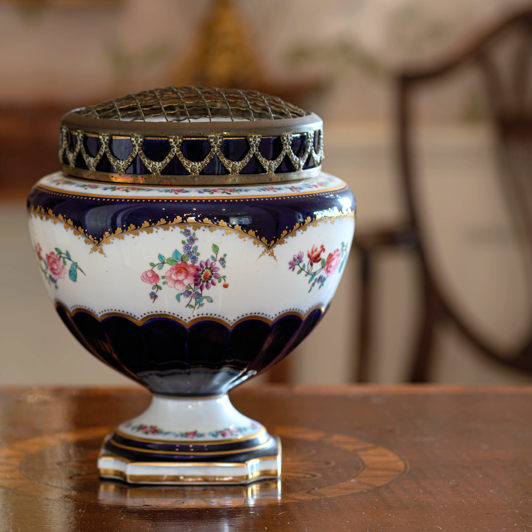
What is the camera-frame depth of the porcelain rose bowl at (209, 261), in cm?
103.9
